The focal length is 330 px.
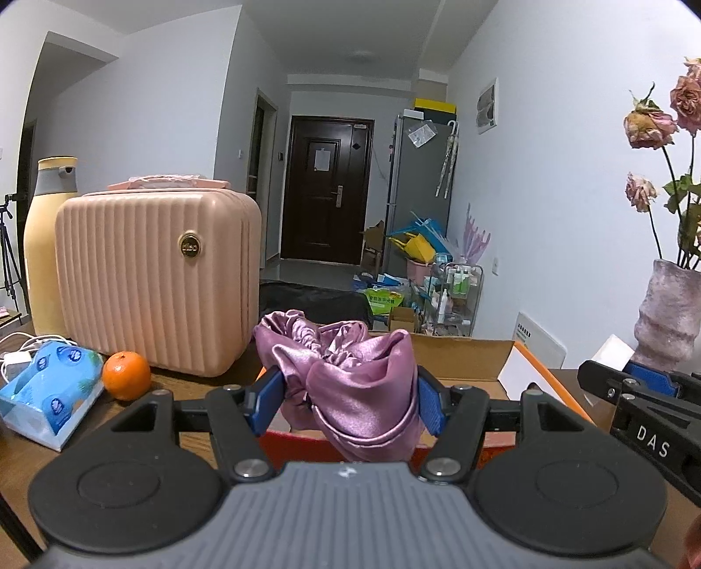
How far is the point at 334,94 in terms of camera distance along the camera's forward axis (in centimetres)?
403.7

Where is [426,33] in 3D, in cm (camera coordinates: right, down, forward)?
(72.6, -243.9, 230.9)

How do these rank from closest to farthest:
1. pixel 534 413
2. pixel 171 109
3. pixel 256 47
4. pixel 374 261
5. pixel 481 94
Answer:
pixel 534 413
pixel 481 94
pixel 171 109
pixel 256 47
pixel 374 261

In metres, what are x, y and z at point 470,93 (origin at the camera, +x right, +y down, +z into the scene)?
(0.989, -1.617, 2.175)

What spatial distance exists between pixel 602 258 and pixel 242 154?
3.041 metres

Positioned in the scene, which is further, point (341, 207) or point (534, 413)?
point (341, 207)

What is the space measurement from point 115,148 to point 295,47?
2.215m

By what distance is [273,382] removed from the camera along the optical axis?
121 millimetres

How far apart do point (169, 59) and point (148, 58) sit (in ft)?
0.871

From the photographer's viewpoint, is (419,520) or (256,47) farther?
(256,47)

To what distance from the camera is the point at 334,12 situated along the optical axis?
210.0 cm

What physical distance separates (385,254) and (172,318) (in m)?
2.667

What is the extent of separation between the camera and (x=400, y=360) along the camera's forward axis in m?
0.126

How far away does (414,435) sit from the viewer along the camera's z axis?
0.418 feet

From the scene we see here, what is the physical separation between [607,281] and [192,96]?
296.8 cm

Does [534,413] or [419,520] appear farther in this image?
[534,413]

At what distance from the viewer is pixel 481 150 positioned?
1.989 m

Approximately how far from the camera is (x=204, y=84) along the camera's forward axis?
2.114 meters

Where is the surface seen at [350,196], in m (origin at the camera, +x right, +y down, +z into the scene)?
(0.025, -1.358, 4.522)

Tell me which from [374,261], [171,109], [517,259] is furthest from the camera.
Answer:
[374,261]

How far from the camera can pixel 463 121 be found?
2.390 metres

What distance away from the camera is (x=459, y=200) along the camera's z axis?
251.0 cm

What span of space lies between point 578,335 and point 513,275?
615mm
